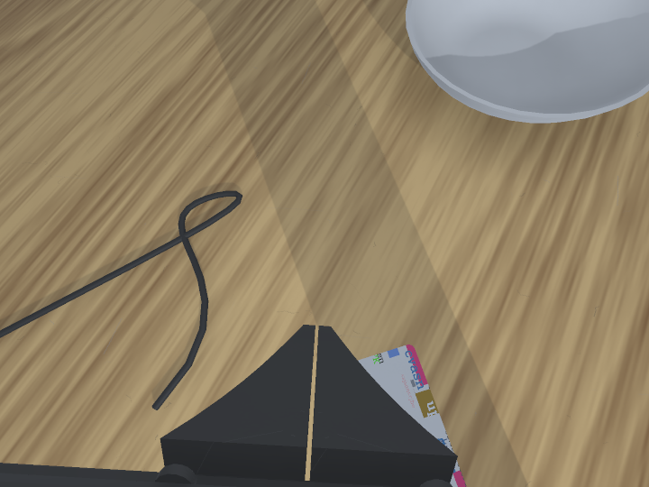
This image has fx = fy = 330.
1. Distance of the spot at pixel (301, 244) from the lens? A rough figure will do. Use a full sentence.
The camera is separated from the spot at pixel (301, 244) by 21 cm.
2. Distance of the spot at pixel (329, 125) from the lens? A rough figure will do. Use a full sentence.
The camera is separated from the spot at pixel (329, 125) by 25 cm.
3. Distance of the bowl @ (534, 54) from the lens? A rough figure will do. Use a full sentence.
The camera is separated from the bowl @ (534, 54) by 25 cm.
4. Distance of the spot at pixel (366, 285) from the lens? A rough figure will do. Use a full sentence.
The camera is separated from the spot at pixel (366, 285) by 20 cm.
